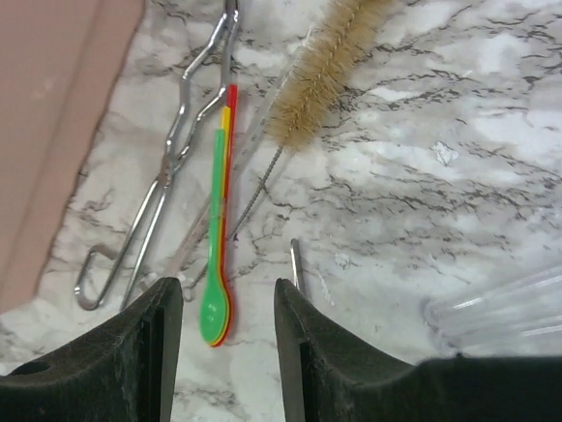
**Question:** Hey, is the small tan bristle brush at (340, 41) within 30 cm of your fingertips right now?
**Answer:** Yep

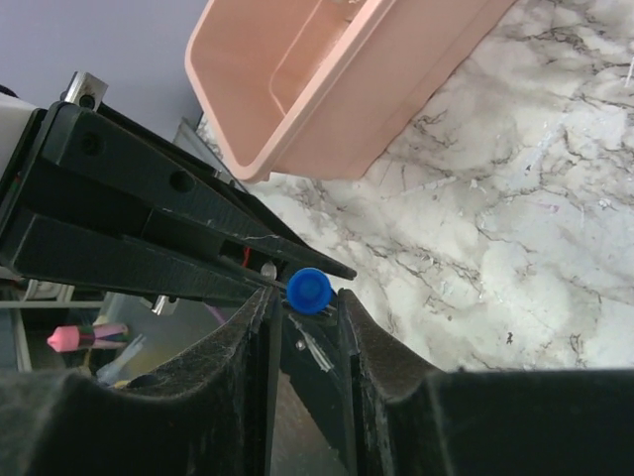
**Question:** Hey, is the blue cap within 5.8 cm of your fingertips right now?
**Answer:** Yep

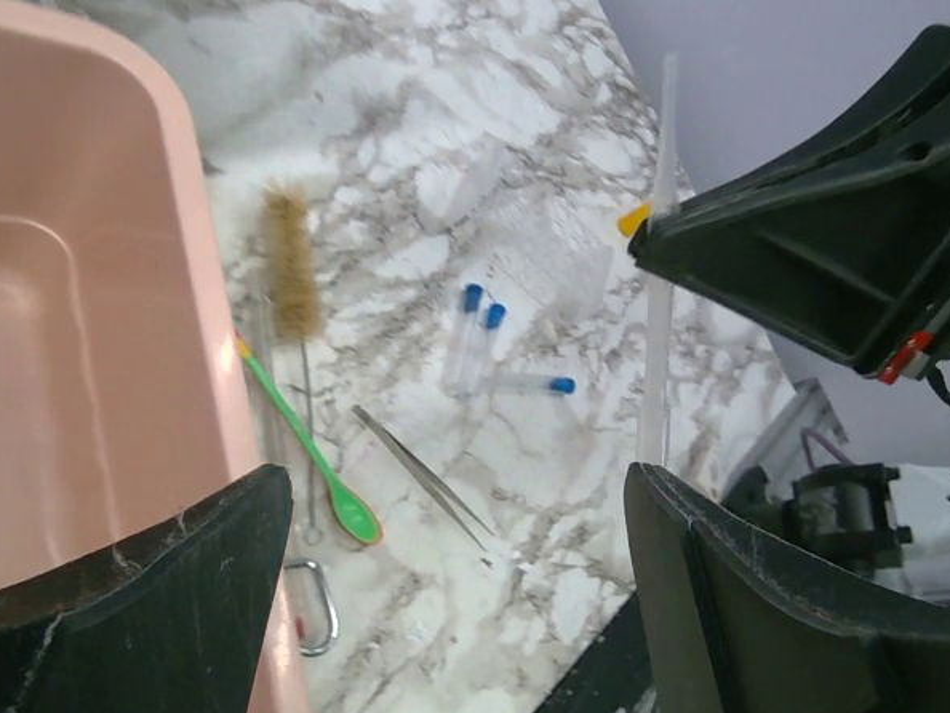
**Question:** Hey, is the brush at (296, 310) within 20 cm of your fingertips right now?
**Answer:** Nope

